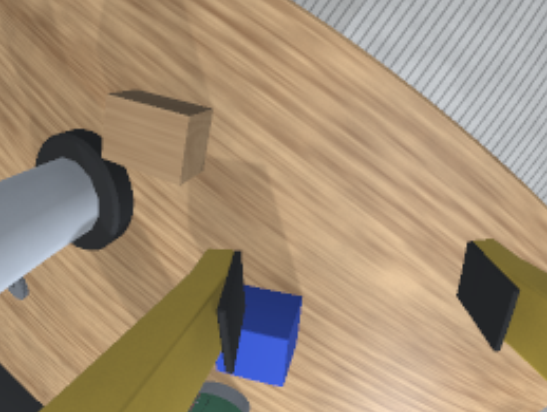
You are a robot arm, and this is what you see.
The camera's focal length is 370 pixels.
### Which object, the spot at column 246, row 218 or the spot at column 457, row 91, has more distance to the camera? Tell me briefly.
The spot at column 457, row 91 is further away.

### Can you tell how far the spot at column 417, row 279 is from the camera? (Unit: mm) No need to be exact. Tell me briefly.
It's 214mm away.

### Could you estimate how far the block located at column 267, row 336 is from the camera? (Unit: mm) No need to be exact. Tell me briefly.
Maybe 202mm.

